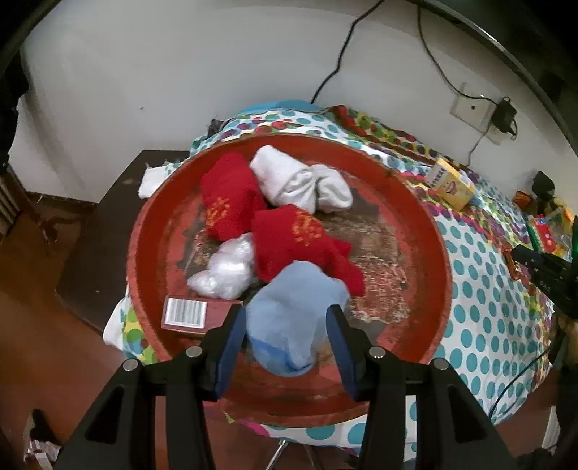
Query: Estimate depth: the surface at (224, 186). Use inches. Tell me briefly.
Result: 8.0 inches or so.
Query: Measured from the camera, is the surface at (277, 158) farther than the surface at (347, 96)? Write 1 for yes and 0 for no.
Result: 0
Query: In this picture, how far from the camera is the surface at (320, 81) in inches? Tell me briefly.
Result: 13.1 inches.
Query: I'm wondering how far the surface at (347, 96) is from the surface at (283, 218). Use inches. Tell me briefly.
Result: It comes to 13.9 inches.
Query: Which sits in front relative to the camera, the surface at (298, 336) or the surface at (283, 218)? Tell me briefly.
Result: The surface at (298, 336), by the look of it.
